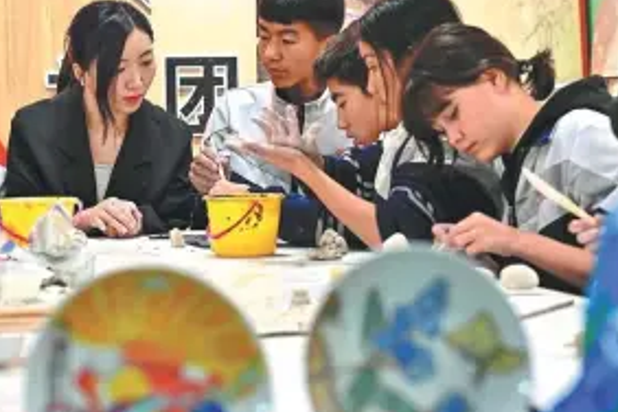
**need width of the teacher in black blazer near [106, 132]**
0.49m

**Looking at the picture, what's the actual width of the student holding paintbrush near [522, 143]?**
0.44m

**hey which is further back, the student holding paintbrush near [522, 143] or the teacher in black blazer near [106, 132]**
the teacher in black blazer

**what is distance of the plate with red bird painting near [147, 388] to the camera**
2.08m

